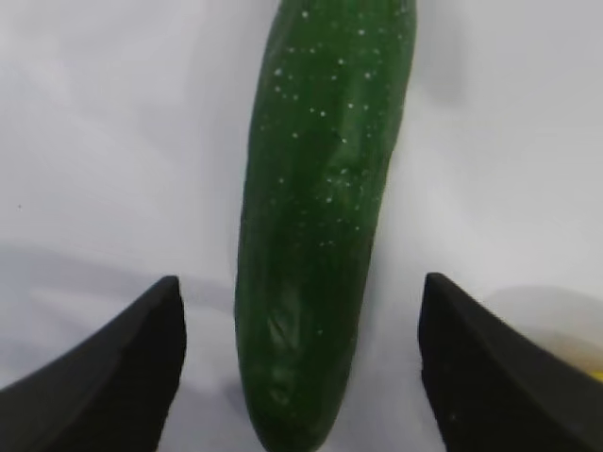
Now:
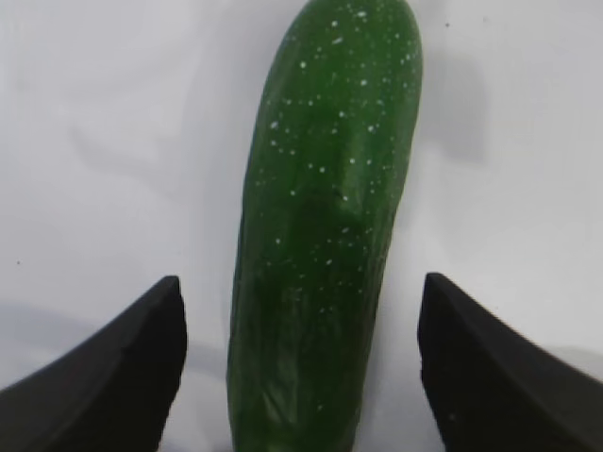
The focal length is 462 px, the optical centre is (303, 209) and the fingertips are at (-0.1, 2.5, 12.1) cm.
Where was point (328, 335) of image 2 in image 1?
[327, 269]
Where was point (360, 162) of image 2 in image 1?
[357, 107]
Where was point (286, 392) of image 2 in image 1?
[289, 318]
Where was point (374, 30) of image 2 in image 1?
out of view
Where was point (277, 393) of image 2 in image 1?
[281, 320]
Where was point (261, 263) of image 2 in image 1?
[266, 202]
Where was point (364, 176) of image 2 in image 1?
[362, 121]
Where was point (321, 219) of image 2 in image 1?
[321, 160]
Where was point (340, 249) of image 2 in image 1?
[339, 188]
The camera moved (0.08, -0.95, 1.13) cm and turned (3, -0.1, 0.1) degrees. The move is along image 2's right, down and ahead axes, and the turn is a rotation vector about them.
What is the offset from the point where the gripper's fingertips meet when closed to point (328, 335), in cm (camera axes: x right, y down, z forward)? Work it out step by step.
In image 1: (327, 269)
Lens distortion: small
Corrected for the turn = (327, 269) rotated by (-3, 0.1, -0.1) degrees = (328, 294)
Disparity in y = 294 − 335 = -41 px
Pixels from centre = 294 − 209 = 85 px
Depth = (focal length × move down − pixels from centre × move ahead) / disparity = (462 × (-0.95) − 85 × 1.13) / (-41) = (-438.9 − 96.05) / (-41) = -534.95 / (-41) = 13.0 cm
Right of the camera = (x − centre x) × depth / focal length = (328 − 303) × 13.0 / 462 = 0.7 cm
Down from the camera = (y − centre y) × depth / focal length = (335 − 209) × 13.0 / 462 = 3.5 cm
From the fingertips = (right, down, depth) − fingertips = (0.7, 3.5, 13.0) − (-0.1, 2.5, 12.1) = (0.8, 1.0, 0.9) cm
Between the fingers? maybe
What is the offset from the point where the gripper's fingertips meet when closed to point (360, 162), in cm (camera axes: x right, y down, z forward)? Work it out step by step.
In image 1: (357, 107)
Lens distortion: small
Corrected for the turn = (357, 107) rotated by (-3, 0.1, -0.1) degrees = (357, 132)
Disparity in y = 132 − 162 = -30 px
Pixels from centre = 132 − 209 = -77 px
Depth = (focal length × move down − pixels from centre × move ahead) / disparity = (462 × (-0.95) − (-77) × 1.13) / (-30) = (-438.9 − (-87.01)) / (-30) = -351.89 / (-30) = 11.7 cm
Right of the camera = (x − centre x) × depth / focal length = (360 − 303) × 11.7 / 462 = 1.4 cm
Down from the camera = (y − centre y) × depth / focal length = (162 − 209) × 11.7 / 462 = -1.2 cm
From the fingertips = (right, down, depth) − fingertips = (1.4, -1.2, 11.7) − (-0.1, 2.5, 12.1) = (1.5, -3.7, -0.4) cm
Between the fingers? no
